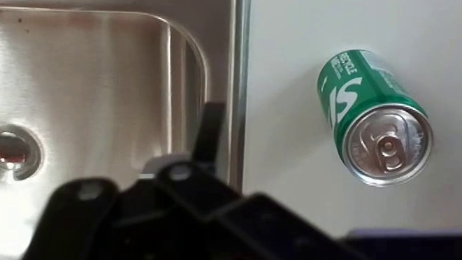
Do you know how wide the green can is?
54 mm, roughly.
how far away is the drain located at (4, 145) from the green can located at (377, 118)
Close to 322 mm.
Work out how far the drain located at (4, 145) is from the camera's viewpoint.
Approximately 440 mm.
